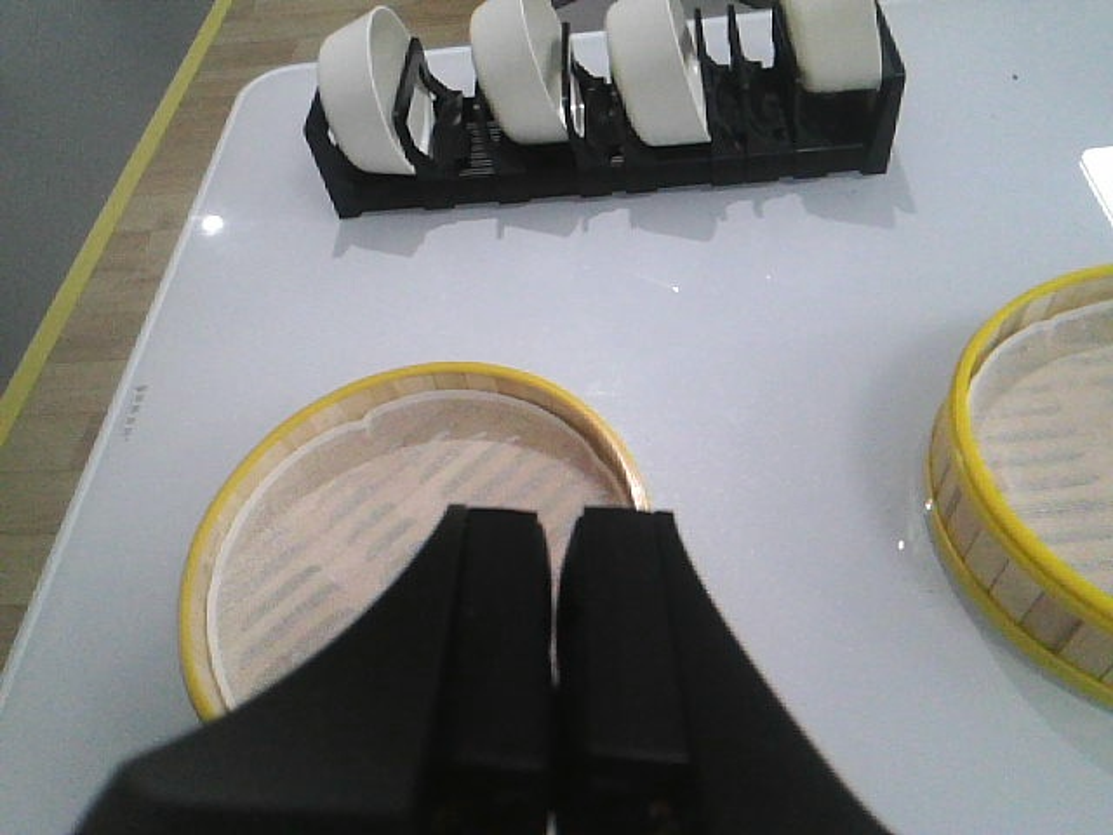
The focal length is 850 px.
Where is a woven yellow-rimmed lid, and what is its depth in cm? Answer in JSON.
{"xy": [331, 505], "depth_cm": 45.8}
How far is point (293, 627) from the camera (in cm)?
41.5
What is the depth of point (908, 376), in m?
0.495
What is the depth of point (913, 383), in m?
0.491
